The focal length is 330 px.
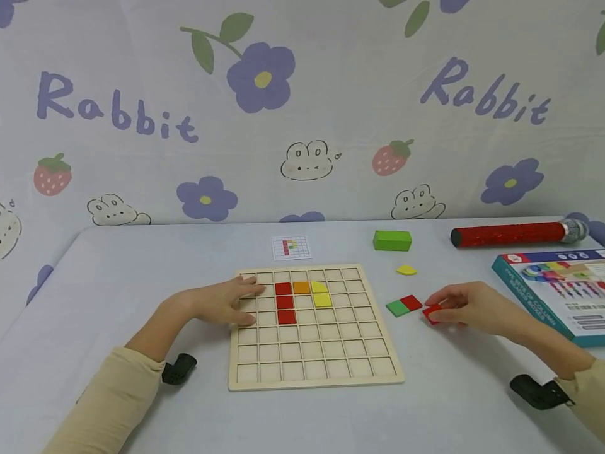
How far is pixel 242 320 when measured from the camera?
452mm

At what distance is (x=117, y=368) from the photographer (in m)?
0.324

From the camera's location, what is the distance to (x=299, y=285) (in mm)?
540

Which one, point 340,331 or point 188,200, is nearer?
point 340,331

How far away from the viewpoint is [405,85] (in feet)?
1.797

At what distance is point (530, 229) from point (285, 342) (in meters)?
0.508

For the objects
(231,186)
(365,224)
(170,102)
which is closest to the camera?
(170,102)

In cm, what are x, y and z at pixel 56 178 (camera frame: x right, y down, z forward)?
(-44.3, -9.7, 55.0)

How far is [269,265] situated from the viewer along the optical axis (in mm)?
583

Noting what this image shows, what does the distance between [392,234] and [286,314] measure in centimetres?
26.4

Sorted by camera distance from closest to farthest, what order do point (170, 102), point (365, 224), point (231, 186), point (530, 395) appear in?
point (530, 395), point (170, 102), point (231, 186), point (365, 224)

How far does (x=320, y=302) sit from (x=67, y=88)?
542 mm

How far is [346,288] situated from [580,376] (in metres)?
0.283

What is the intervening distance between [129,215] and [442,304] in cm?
61.1

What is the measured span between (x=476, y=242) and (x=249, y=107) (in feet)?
1.605

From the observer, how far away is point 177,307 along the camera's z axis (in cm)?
38.4

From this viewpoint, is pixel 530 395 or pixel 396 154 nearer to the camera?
pixel 530 395

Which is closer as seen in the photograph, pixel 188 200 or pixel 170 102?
pixel 170 102

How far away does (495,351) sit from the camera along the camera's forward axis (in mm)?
465

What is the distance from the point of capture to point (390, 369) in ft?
1.431

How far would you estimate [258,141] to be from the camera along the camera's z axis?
0.569m

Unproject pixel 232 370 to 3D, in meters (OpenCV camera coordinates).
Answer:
(-0.092, 0.207, 0.421)

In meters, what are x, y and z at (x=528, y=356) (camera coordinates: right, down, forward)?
(0.292, 0.188, 0.462)
